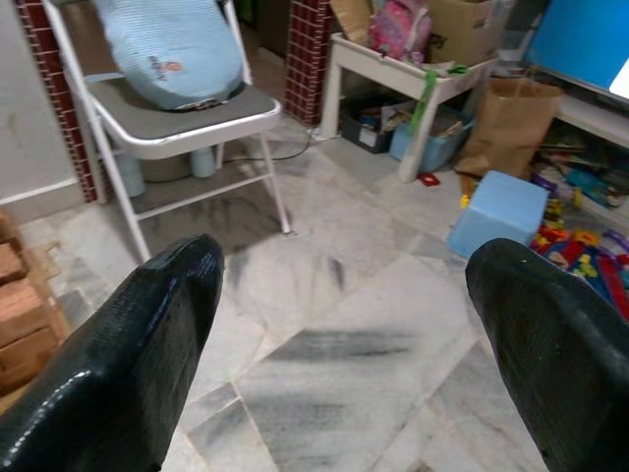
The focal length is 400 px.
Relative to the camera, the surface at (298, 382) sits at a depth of 89.1 cm.
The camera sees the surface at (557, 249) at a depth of 129.0 cm.
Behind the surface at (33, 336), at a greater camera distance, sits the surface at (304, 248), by 43.4 cm.
